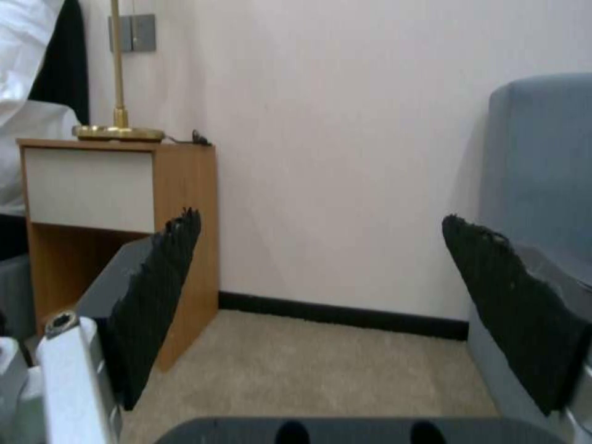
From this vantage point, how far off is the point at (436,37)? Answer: 85.6cm
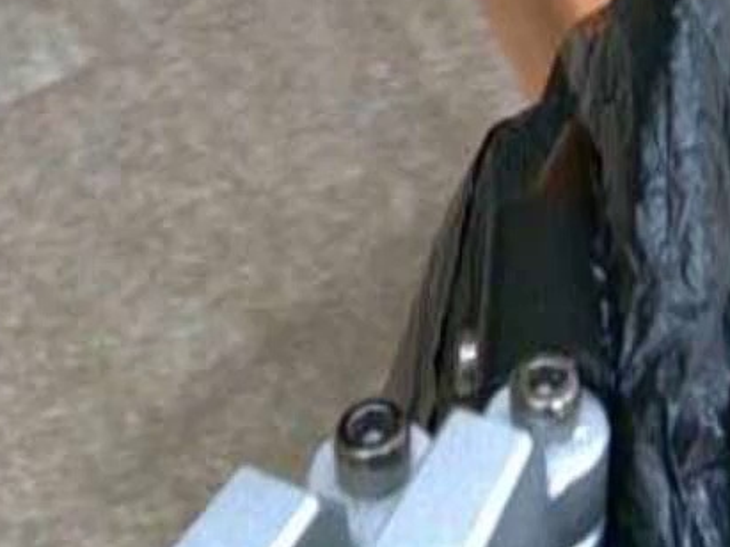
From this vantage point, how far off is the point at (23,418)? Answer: 34.7cm
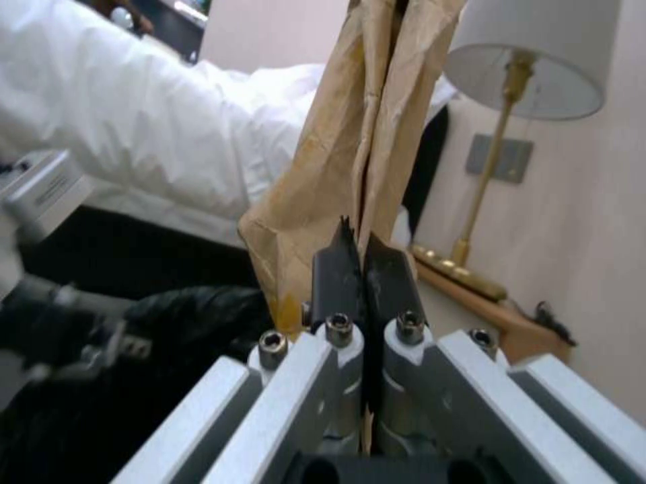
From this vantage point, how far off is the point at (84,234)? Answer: 57.8cm
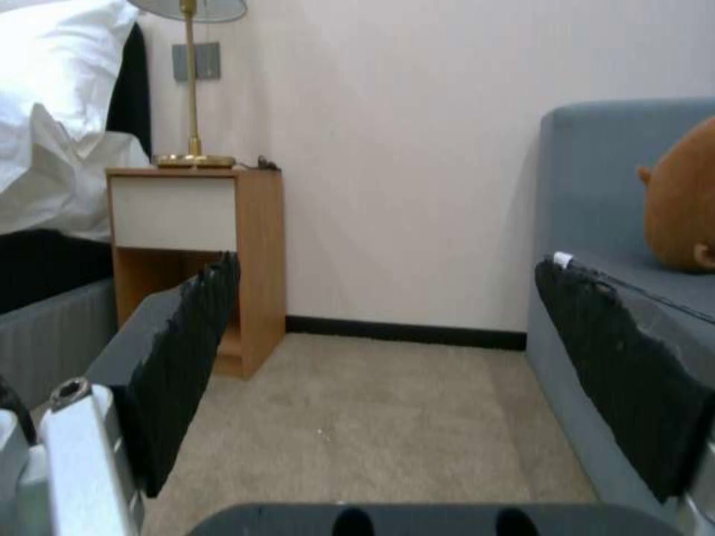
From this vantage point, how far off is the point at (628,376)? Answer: 8.4cm
